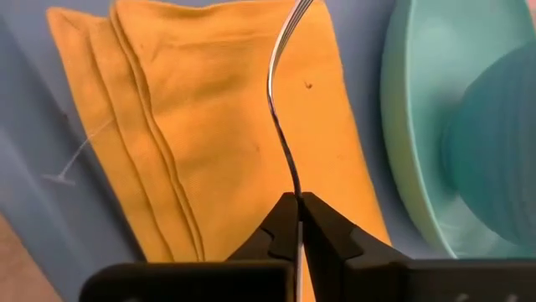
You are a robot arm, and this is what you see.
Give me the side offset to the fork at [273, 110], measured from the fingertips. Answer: Left by 0.3 inches.
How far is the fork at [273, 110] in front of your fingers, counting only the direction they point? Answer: ~1.2 inches.
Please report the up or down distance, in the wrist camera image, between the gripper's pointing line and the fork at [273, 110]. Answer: Up by 1.2 inches.
